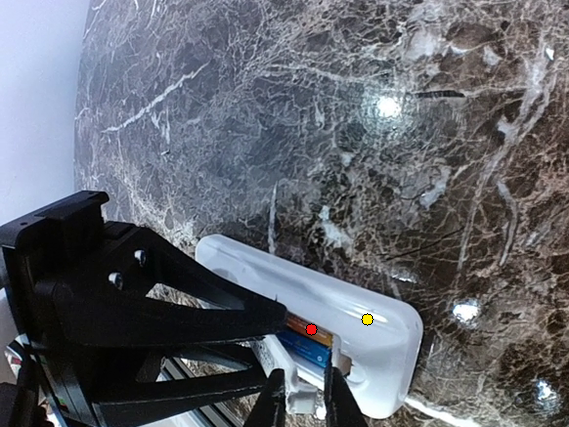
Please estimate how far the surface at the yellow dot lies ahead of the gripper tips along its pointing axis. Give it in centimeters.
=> 2.6 cm
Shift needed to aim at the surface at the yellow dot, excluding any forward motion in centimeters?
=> 2.3 cm right, then 0.2 cm up
